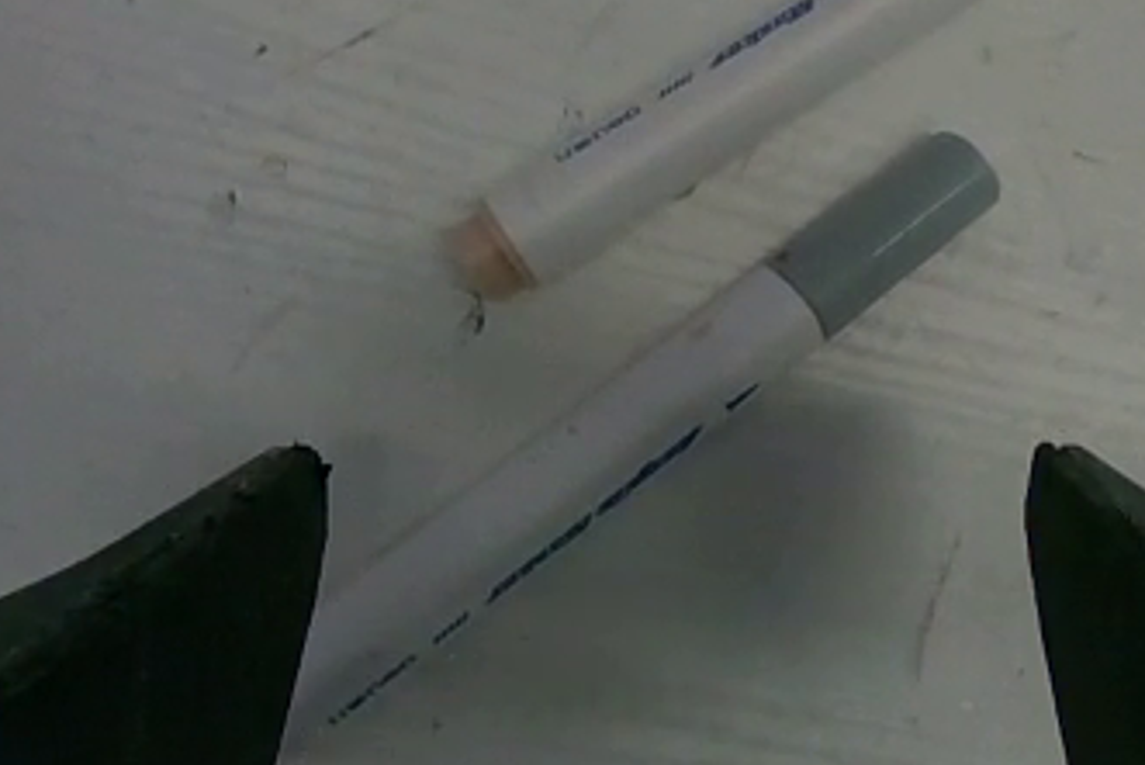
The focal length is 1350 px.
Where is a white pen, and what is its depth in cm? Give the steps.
Location: (669, 396)
Opposite edges: (592, 394), (657, 475)
Span in the image = sqrt((657 - 592)^2 + (475 - 394)^2) = 104 px
Physical span: about 1.3 cm
Distance = focal length * physical span / span in the image = 1350 * 1.3 / 104 = 16.9 cm
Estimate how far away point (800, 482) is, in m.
0.18
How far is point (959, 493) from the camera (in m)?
0.18
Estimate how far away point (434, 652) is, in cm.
16.9
